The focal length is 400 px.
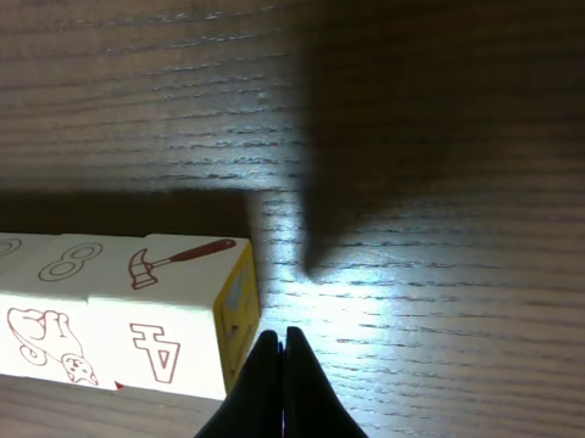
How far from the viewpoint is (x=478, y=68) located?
0.262 feet

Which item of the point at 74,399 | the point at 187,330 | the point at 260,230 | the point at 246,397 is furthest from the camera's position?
the point at 74,399

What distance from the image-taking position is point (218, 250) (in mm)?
100

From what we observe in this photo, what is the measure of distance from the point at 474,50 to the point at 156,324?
0.086 metres

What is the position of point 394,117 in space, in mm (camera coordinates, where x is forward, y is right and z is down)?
(87, 22, -22)

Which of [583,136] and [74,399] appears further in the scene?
[74,399]

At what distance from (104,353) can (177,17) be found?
0.078 metres

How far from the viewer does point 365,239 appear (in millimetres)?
101

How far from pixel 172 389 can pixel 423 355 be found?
0.229 ft

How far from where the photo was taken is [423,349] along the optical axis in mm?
114

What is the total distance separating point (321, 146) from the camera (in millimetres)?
92

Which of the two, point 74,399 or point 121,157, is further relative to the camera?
point 74,399

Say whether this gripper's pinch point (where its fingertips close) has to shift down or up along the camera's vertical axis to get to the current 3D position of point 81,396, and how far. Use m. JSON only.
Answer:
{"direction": "down", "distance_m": 0.037}

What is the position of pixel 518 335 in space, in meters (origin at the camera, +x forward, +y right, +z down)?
(0.106, 0.059, 0.031)

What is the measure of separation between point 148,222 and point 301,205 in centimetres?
4.5

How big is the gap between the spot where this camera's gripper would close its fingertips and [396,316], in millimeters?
37

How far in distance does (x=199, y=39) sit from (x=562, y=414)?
0.139 metres

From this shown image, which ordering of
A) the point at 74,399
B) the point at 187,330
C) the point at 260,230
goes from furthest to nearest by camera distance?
the point at 74,399 → the point at 260,230 → the point at 187,330

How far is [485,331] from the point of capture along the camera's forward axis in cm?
10.7

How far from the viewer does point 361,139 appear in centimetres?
9.0

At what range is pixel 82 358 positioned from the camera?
0.302ft

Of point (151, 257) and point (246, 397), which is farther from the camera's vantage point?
point (151, 257)

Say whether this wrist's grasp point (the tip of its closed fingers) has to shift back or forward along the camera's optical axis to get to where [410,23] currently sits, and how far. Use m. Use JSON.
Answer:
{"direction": "back", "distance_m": 0.017}

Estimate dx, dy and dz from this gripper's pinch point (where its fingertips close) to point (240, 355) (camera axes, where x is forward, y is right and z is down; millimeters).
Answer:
(4, -8, 0)

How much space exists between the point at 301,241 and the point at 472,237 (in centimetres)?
4.1

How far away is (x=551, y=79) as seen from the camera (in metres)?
0.079

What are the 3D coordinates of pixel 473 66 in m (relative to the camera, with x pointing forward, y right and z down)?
(0.080, 0.036, -0.030)
